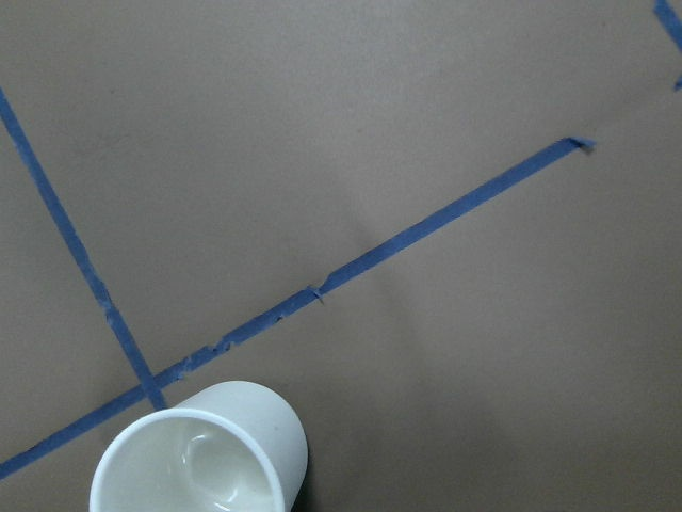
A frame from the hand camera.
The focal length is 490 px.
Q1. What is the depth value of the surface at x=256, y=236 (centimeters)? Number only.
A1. 32

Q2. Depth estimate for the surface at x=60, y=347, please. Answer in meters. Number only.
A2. 0.33

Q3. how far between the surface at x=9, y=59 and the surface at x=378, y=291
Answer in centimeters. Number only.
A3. 30

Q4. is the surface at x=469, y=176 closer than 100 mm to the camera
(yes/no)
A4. no

